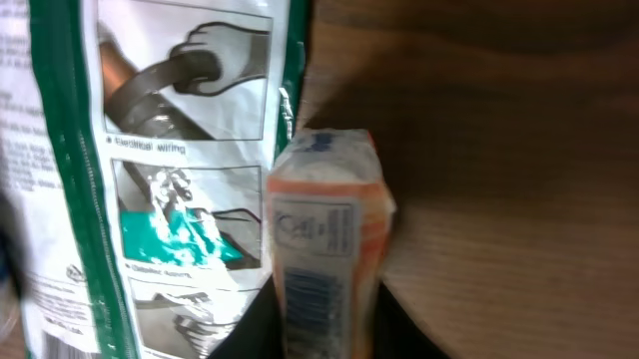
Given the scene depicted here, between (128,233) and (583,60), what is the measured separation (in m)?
0.157

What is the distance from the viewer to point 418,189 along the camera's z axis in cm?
11.4

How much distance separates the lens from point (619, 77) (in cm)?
9.4

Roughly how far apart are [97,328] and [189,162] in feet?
0.326

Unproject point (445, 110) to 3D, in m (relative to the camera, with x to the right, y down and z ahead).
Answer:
(0.042, -0.022, 0.104)

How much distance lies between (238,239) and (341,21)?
8.1cm

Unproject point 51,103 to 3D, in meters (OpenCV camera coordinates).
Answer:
(-0.087, -0.025, 0.105)

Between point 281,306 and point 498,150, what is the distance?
84mm

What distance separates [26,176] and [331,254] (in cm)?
12.7

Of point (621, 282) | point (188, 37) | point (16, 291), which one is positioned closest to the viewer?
point (188, 37)

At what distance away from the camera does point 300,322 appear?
0.075 metres

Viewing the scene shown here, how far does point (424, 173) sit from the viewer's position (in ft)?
0.367

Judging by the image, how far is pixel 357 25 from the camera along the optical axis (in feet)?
0.327

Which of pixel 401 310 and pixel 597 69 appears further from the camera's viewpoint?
pixel 597 69

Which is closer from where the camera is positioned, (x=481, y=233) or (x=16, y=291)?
(x=481, y=233)

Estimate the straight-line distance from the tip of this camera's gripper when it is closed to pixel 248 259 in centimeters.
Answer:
3.5

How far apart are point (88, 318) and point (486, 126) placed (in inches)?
7.03

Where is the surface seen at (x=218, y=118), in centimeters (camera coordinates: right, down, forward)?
(-3.1, -1.9, 10.2)

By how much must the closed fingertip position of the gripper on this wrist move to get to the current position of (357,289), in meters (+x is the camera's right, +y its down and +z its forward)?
(0.009, -0.010, -0.024)

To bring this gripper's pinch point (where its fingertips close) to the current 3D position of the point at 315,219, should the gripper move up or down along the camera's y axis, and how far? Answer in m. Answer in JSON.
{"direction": "up", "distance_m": 0.026}

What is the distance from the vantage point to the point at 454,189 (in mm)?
112

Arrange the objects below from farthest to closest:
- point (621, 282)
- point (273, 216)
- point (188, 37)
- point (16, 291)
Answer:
point (16, 291), point (621, 282), point (188, 37), point (273, 216)

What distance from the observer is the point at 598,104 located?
0.097 m

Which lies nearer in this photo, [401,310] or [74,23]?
[401,310]

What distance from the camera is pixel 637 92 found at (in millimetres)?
94

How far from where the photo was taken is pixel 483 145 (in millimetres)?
106

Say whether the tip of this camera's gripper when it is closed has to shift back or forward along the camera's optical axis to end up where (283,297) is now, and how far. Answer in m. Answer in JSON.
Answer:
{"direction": "back", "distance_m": 0.020}
